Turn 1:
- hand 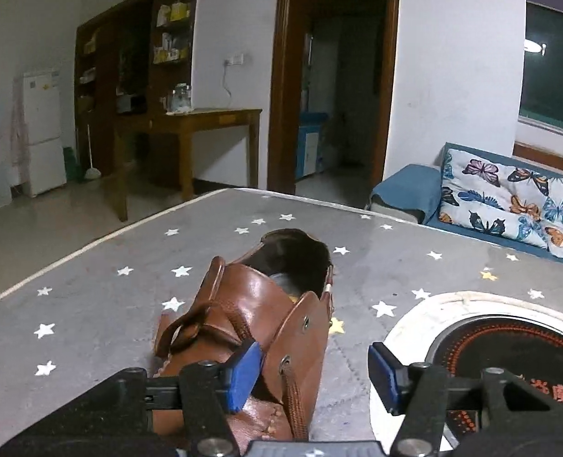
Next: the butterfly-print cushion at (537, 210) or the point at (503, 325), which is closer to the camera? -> point at (503, 325)
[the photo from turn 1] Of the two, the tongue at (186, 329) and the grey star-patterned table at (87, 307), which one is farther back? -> grey star-patterned table
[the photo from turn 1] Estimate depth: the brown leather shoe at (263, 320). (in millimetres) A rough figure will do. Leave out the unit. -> 185
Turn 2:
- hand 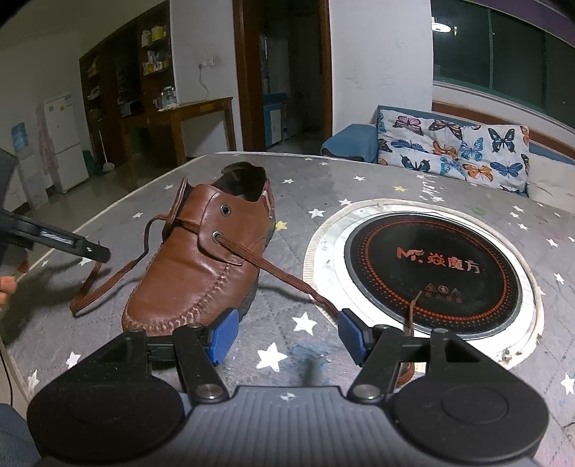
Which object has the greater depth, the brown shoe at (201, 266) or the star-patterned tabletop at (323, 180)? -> star-patterned tabletop
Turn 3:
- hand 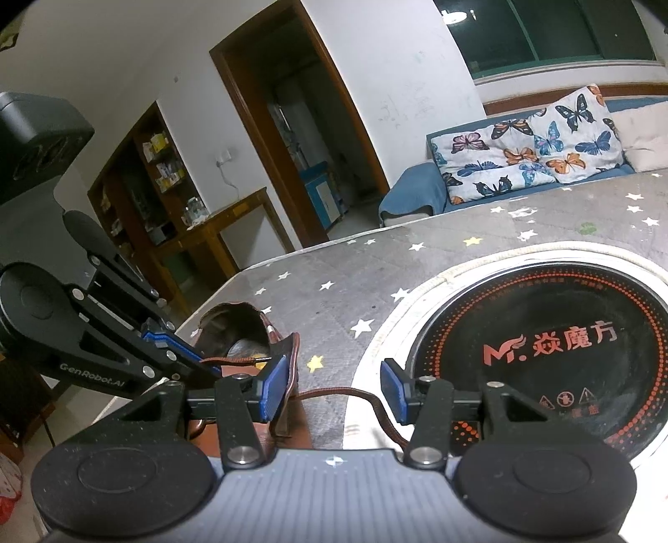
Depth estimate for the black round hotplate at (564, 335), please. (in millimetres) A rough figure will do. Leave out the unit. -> 188
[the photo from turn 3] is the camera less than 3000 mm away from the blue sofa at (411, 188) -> Yep
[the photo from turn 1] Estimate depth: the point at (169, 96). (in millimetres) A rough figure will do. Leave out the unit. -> 2297
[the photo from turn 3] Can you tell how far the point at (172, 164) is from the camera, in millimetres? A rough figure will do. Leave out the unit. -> 2822
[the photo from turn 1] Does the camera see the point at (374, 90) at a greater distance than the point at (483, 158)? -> Yep
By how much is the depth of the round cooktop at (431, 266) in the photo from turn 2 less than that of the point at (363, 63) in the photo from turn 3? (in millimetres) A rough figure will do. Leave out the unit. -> 1299
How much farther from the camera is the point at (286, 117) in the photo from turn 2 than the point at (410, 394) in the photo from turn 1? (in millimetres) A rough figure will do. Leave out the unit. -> 3414
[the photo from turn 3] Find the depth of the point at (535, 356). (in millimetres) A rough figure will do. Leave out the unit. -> 189
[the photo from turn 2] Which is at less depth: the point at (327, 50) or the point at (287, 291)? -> point at (287, 291)
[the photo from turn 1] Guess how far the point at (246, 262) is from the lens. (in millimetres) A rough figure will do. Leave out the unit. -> 268
